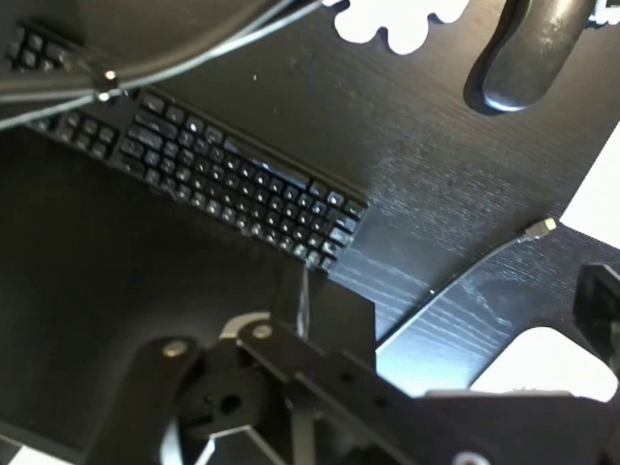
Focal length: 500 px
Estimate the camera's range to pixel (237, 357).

Close to 11.5cm.

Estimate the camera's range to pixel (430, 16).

Close to 54.8cm.

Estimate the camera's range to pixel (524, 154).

Close to 59.2cm.

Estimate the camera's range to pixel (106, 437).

Close to 8.6cm.

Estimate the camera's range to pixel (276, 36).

Close to 56.6cm.

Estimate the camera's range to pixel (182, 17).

Close to 56.4cm.

